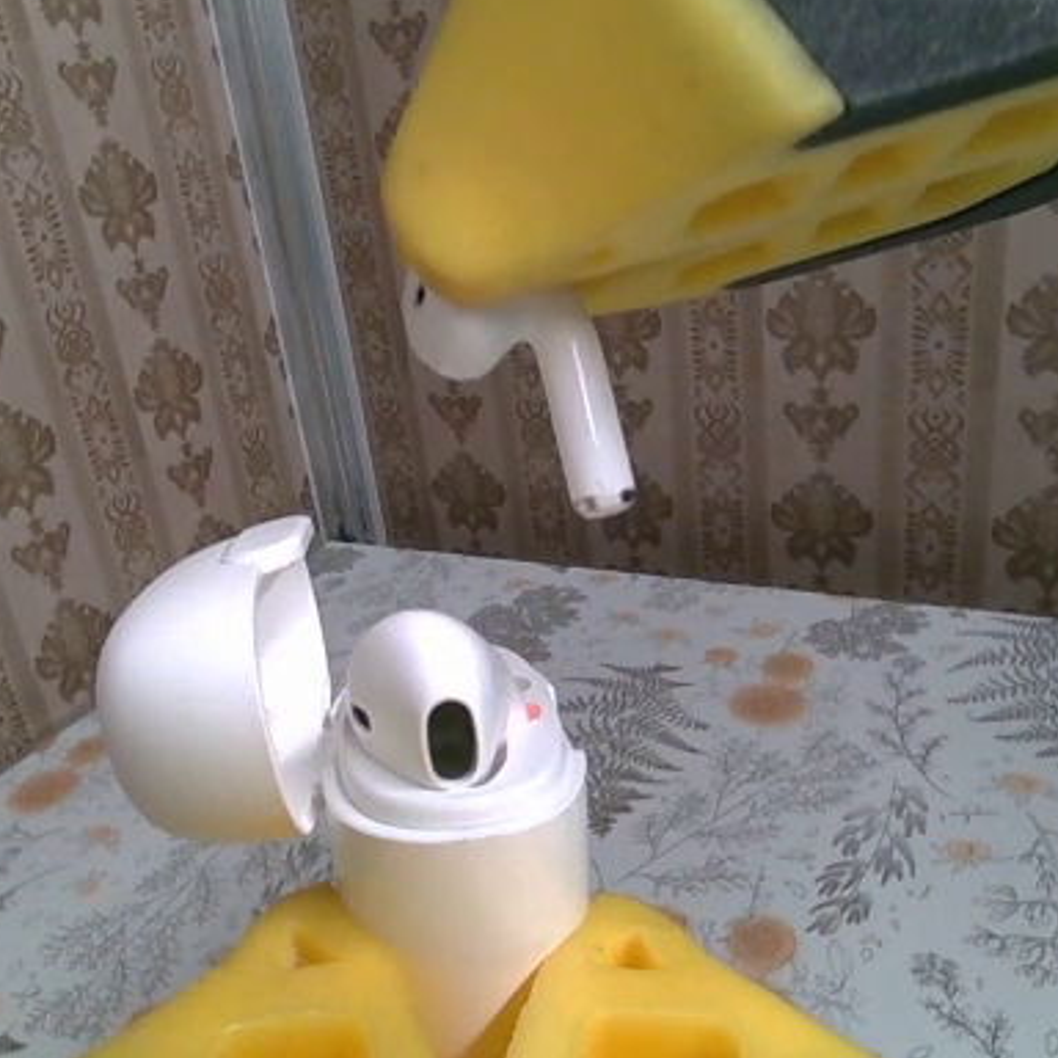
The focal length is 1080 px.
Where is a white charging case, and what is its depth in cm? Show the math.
Pixel: (455, 877)
Edges: (149, 584), (569, 932)
Size in the image = sqrt((569 - 149)^2 + (932 - 584)^2) = 545 px
True size: about 4.1 cm
Distance from the camera = focal length * true size / size in the image = 1080 * 4.1 / 545 = 8.1 cm
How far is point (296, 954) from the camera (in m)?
0.08
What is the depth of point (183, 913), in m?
0.50
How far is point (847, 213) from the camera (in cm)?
10.1
